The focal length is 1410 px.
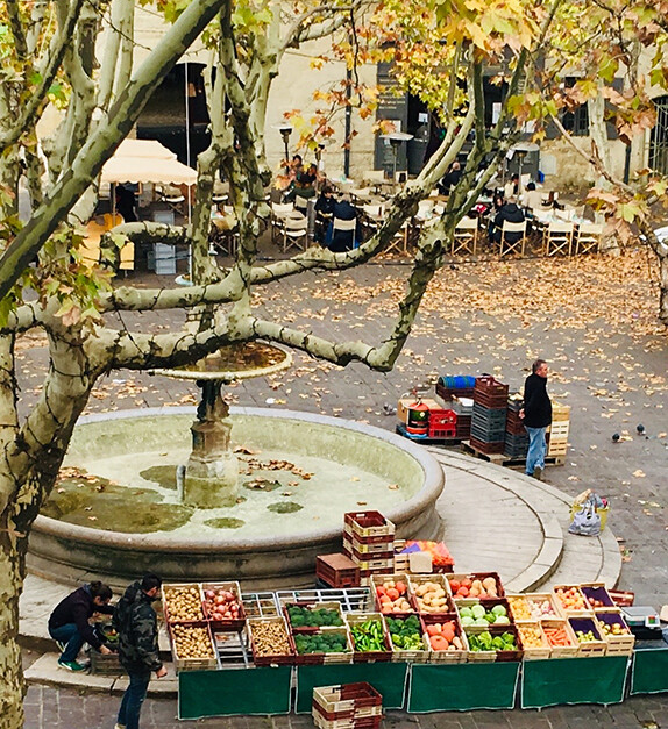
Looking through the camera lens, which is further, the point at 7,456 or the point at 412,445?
the point at 412,445

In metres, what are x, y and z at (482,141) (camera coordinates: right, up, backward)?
(1.05, 1.58, -10.11)

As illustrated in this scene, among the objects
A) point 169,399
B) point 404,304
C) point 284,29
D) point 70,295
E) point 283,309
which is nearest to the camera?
point 70,295

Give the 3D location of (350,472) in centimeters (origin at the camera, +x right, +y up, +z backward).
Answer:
(19, -122, -1594)

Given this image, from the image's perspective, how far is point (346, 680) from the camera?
1112 cm

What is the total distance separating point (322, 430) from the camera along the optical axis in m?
16.5

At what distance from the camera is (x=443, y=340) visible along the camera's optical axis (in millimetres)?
24073

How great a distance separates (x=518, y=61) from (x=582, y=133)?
96.1 feet

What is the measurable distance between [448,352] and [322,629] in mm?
12355

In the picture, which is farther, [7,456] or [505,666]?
[505,666]

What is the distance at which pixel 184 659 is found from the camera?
10.8 meters

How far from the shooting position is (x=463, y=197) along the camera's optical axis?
10.3m

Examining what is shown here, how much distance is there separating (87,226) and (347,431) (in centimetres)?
806

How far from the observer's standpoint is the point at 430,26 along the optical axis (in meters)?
18.9

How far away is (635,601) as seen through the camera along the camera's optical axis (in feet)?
44.8

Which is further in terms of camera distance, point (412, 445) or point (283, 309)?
point (283, 309)

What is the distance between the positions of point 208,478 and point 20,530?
5.69m

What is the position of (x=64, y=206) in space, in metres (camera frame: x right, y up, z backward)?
(-1.18, 0.69, -6.16)

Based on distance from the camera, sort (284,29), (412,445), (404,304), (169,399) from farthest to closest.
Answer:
(284,29), (169,399), (412,445), (404,304)

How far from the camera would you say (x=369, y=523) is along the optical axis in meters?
12.5

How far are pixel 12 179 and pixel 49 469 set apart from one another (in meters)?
2.10

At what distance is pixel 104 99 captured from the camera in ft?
31.6

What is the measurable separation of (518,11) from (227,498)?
23.1 feet
